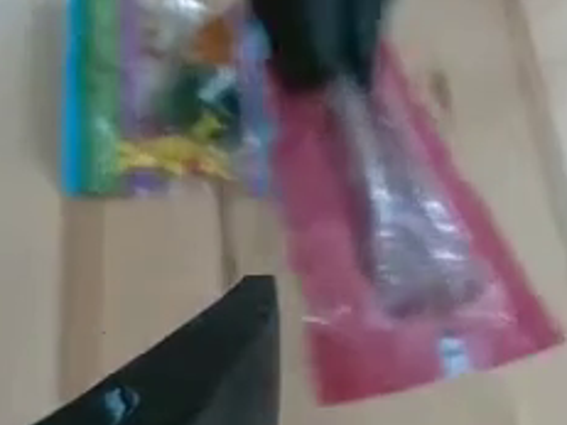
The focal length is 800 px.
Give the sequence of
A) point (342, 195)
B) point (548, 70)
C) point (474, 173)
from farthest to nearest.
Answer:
point (548, 70)
point (474, 173)
point (342, 195)

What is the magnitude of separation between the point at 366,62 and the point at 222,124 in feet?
0.410

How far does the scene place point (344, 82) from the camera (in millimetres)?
125

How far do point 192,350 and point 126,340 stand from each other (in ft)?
0.461

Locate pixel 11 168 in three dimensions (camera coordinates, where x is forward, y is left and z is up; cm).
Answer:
(22.8, 7.3, 1.2)

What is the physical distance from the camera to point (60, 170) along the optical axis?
0.760 ft

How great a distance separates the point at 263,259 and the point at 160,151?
1.71 inches

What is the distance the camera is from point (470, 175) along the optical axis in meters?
0.273

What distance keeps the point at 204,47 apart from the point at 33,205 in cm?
7.3

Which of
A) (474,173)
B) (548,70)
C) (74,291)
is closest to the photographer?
(74,291)

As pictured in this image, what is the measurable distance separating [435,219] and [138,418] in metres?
0.069

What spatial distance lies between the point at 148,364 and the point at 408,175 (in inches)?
2.42

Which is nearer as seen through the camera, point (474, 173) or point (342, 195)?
point (342, 195)

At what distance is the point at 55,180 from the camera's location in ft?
0.755

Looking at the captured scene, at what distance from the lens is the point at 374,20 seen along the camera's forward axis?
0.125 meters

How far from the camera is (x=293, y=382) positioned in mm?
224

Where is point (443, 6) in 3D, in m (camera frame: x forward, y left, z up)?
(0.305, -0.063, 0.081)

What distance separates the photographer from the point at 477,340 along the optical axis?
4.64 inches

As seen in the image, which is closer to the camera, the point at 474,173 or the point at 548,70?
the point at 474,173

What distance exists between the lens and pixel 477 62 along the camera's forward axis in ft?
0.974

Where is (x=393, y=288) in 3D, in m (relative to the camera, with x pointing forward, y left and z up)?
(0.113, -0.016, -0.011)

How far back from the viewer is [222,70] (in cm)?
25.5

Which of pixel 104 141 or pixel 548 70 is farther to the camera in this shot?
pixel 548 70
